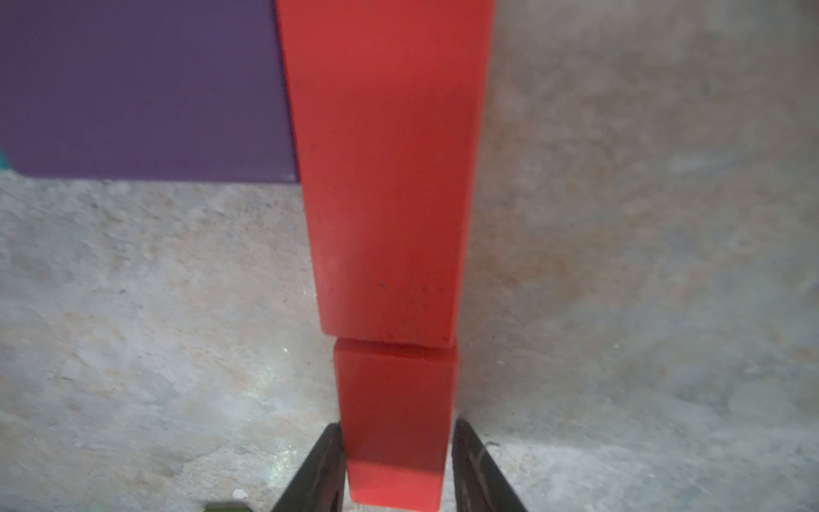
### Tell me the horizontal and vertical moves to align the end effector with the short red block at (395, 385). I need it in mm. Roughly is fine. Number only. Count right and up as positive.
-1, +33

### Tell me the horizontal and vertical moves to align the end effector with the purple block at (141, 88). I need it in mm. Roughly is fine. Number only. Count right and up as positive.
-43, +91

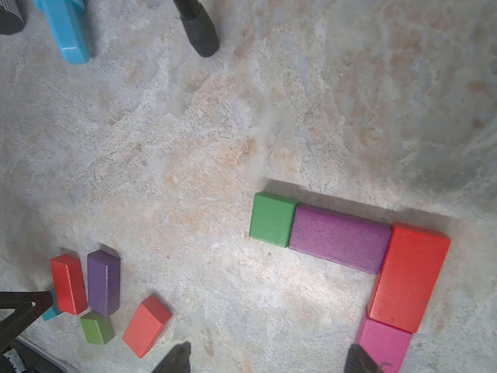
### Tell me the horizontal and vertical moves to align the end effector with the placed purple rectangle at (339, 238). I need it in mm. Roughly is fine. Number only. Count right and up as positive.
+47, +1

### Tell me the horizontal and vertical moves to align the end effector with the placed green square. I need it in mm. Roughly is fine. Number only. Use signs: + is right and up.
+3, +6

